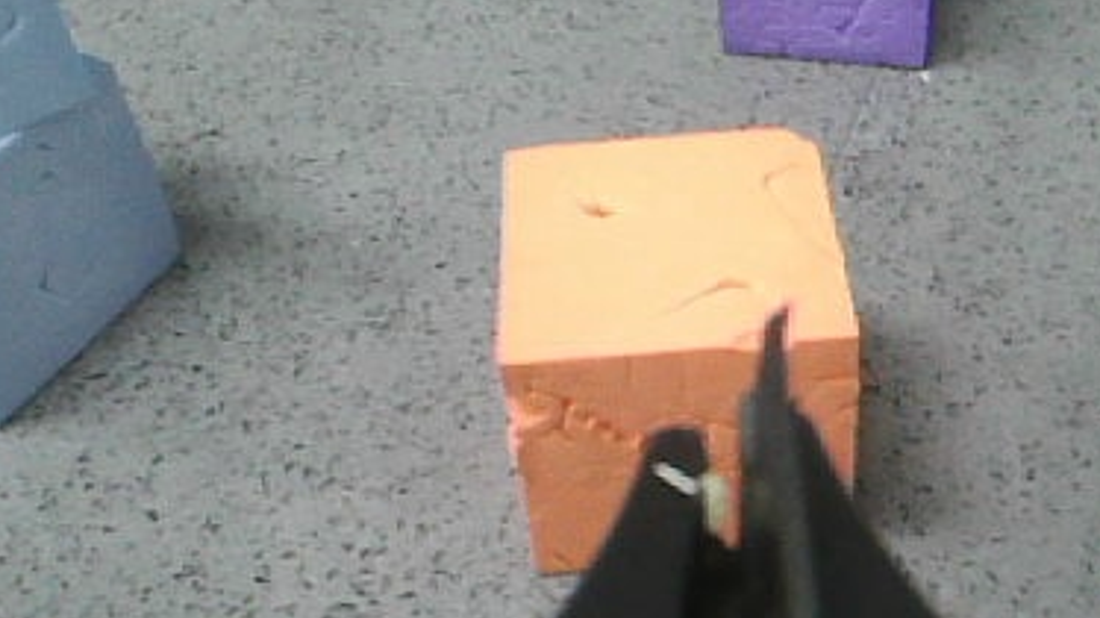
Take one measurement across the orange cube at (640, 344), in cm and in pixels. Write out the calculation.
True size ≈ 6.2 cm
Edge pixels: (501, 366), (853, 312)
Apparent size = √((853 − 501)² + (366 − 312)²) = 356 px
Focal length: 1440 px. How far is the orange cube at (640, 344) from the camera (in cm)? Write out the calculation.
Distance from the camera = focal length × true size ÷ apparent size = 1440 × 6.2 ÷ 356 = 25.1 cm
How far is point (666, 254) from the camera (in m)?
0.267
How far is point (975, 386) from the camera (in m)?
0.318
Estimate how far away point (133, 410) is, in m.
0.321
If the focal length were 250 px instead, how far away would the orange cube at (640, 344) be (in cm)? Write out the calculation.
Distance from the camera = focal length × true size ÷ apparent size = 250 × 6.2 ÷ 356 = 4.4 cm
